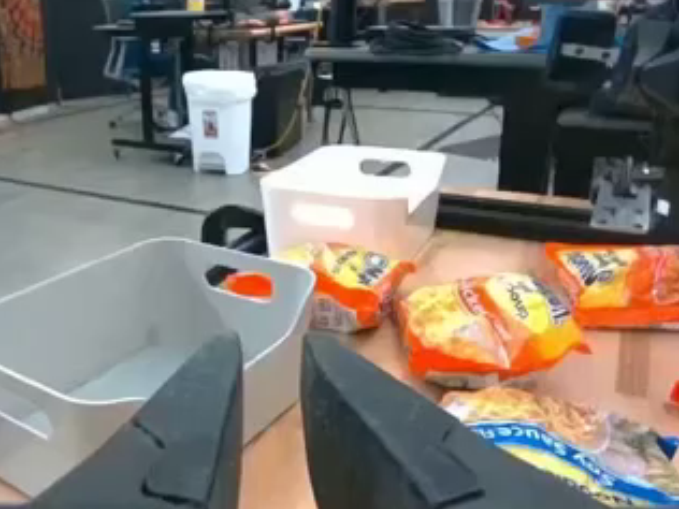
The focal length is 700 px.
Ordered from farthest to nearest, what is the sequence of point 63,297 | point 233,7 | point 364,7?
point 233,7
point 364,7
point 63,297

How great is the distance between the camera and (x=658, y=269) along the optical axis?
577 mm

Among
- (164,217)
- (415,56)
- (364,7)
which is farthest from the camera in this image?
(164,217)

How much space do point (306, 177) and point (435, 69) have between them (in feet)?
1.706

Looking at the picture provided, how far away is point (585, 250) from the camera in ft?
2.136

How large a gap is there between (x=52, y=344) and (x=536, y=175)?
900 millimetres

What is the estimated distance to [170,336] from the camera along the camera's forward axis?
49.5cm

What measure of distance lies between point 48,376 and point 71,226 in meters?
3.163

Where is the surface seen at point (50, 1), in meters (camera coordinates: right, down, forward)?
(-2.404, -2.129, 5.446)

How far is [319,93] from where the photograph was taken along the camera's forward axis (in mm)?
1324

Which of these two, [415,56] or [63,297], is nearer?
[63,297]

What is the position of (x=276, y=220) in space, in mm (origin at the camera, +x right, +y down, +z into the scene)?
(-60, -32, 641)

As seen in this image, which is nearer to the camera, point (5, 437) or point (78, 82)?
point (5, 437)

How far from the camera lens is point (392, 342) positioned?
1.747 feet

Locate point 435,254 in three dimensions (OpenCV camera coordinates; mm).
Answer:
(89, 0, 709)

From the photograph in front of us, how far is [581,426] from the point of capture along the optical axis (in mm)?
378

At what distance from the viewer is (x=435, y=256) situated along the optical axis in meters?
0.703

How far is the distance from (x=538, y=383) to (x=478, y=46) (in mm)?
840

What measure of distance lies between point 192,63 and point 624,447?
4733 mm

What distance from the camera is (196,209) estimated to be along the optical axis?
3.677 metres

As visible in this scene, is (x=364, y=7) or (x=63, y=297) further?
(x=364, y=7)

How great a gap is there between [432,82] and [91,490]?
1161mm

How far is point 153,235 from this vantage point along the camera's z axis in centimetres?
328.9
